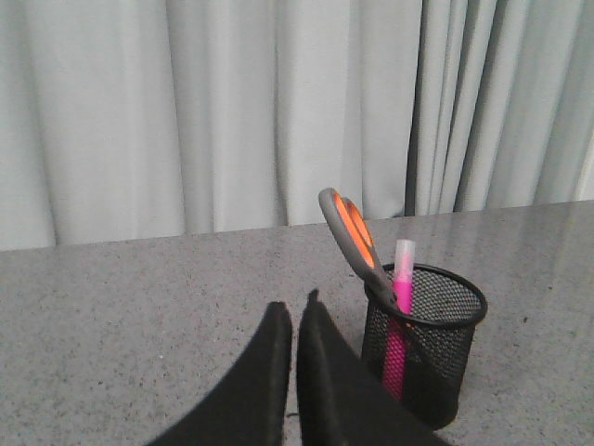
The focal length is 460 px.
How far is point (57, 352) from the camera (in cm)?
39.1
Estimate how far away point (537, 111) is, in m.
0.818
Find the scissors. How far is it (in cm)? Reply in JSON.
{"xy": [349, 229], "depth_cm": 31.5}
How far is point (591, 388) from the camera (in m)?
0.395
